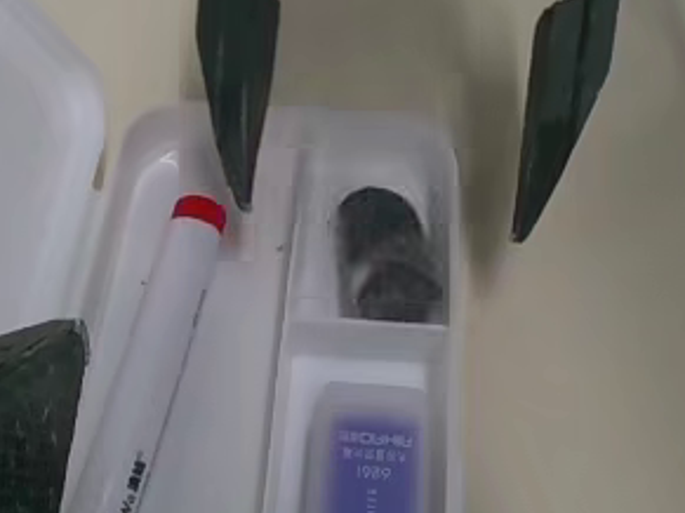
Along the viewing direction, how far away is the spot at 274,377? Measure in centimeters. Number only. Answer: 21.2
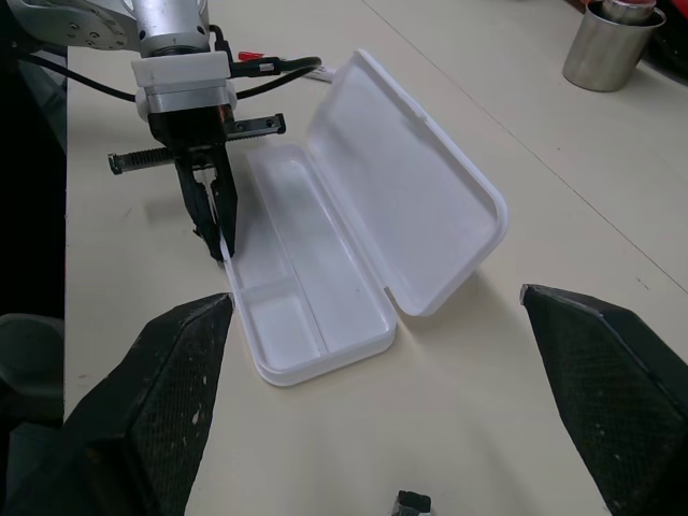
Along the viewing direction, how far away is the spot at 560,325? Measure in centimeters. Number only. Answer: 8.6
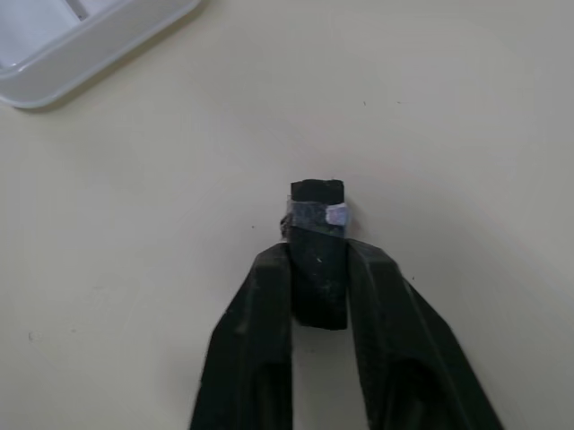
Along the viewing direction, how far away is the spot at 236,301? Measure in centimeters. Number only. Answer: 7.1
